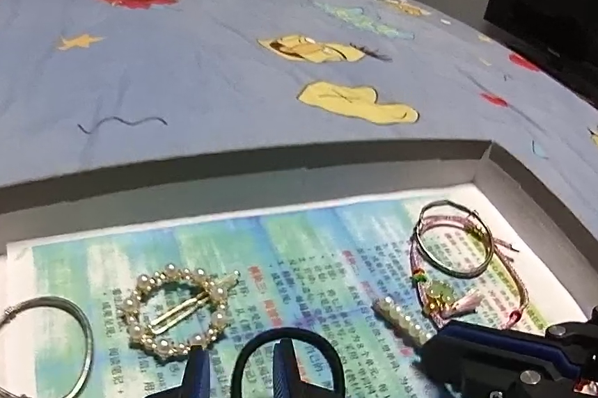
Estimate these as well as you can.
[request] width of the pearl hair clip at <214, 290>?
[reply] 4.2 cm
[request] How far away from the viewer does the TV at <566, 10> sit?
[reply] 98.1 cm
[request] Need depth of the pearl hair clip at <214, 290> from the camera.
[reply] 17.1 cm
